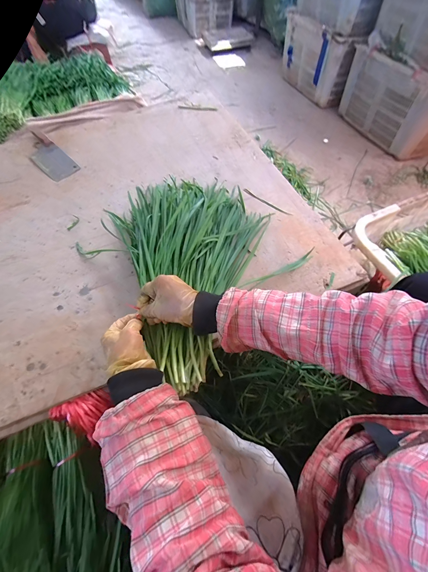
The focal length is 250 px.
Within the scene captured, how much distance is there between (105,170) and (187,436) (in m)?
0.737

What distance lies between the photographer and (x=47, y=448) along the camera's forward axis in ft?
1.670

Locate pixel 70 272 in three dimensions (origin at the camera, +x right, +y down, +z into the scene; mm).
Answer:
(-320, -31, 549)

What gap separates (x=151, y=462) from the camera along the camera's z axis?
258mm

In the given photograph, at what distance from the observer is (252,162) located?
71.0 centimetres

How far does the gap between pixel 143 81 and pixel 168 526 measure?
93.78 inches

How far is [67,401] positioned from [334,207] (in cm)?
123.3

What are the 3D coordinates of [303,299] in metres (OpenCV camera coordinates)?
(0.114, 0.018, 0.313)

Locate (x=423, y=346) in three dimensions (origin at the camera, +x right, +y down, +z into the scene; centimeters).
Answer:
(19.7, 5.7, 23.2)

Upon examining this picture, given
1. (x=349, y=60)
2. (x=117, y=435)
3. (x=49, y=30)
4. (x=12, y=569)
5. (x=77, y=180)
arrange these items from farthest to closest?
1. (x=49, y=30)
2. (x=349, y=60)
3. (x=77, y=180)
4. (x=12, y=569)
5. (x=117, y=435)

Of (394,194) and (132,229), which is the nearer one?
(132,229)

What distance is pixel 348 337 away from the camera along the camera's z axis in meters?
0.271

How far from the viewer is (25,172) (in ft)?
2.416

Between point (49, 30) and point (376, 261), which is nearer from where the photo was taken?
point (376, 261)

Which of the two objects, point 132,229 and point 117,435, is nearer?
point 117,435

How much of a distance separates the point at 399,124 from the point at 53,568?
1866 mm

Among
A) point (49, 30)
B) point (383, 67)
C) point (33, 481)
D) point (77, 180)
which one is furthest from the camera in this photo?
point (49, 30)

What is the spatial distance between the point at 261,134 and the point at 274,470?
1.576 metres

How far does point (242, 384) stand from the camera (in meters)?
0.687

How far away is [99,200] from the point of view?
66.7 cm

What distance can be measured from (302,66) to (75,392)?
2.118 meters

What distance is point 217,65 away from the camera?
191.9 centimetres

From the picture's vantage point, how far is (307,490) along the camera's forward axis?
14.49 inches
